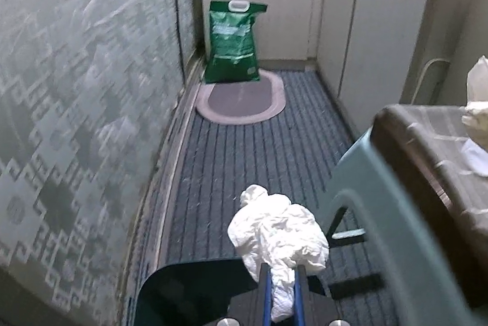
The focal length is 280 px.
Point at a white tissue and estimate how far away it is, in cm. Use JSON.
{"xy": [273, 230], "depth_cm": 13.3}
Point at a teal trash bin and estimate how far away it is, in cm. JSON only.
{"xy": [181, 297], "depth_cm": 34.3}
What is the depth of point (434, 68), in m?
0.505
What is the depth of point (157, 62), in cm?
61.0
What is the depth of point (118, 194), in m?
0.436
